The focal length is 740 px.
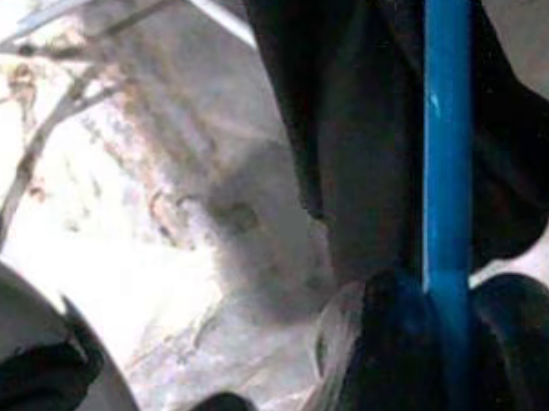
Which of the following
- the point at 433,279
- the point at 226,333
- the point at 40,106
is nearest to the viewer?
the point at 433,279

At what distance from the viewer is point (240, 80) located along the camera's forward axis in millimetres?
1103

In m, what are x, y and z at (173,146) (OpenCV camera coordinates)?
(-0.135, -0.079, 1.067)

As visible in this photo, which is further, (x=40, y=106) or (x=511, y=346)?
(x=40, y=106)

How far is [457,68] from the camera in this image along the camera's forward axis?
9.8 centimetres

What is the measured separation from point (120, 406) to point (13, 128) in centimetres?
67.7

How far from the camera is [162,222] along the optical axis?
3.266 feet

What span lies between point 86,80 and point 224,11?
248mm

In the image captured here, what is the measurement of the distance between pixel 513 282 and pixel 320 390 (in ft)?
0.10

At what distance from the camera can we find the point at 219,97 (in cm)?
109.8

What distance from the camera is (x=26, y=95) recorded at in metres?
1.21

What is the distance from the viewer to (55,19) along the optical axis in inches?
51.12

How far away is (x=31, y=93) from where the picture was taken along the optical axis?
1.21 meters

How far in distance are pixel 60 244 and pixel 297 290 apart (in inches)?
13.33

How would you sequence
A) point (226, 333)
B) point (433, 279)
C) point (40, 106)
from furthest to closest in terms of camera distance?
point (40, 106)
point (226, 333)
point (433, 279)

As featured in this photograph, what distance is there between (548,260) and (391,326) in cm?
80.5

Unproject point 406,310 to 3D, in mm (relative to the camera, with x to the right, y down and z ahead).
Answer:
(15, 12, 81)

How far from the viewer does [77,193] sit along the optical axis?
41.96 inches

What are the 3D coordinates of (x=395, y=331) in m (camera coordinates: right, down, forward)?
(0.013, 0.013, 0.077)

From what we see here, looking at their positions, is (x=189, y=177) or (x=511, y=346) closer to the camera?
(x=511, y=346)

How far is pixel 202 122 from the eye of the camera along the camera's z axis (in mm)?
1077

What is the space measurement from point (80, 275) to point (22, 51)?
462 mm

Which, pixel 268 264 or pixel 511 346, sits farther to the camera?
pixel 268 264
